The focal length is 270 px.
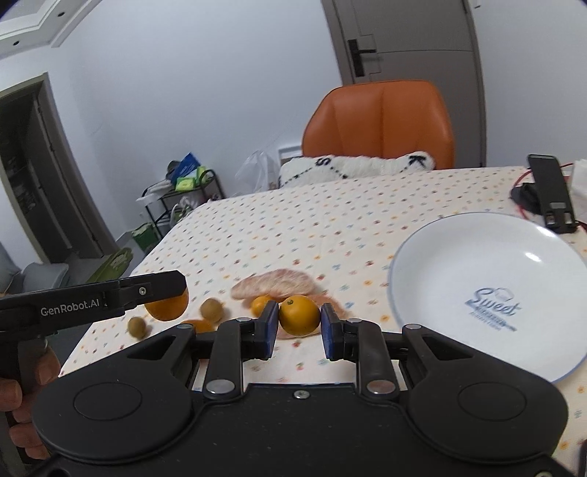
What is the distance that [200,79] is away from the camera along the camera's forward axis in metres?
1.517

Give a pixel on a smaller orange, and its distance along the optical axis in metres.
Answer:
(299,315), 0.128 metres

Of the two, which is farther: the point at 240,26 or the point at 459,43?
the point at 240,26

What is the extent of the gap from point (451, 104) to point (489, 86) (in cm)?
28.9

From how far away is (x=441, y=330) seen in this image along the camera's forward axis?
7.90 inches

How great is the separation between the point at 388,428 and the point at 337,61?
1.698 meters

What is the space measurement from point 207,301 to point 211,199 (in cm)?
174.3

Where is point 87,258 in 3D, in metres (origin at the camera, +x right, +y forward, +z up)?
(-2.498, 2.472, -0.187)

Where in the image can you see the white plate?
[459, 264]

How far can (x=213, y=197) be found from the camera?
1901mm

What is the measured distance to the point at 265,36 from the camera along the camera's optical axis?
51.47 inches

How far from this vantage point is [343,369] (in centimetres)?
20.3

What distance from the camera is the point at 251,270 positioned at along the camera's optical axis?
1.132ft

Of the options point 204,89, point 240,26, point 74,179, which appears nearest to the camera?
point 240,26

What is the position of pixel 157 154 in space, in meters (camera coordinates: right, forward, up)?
(-1.160, 1.899, 0.706)

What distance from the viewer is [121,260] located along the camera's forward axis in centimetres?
215.3

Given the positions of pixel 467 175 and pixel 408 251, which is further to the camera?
pixel 467 175

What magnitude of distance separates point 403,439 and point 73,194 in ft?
9.957

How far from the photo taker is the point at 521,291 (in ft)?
0.647
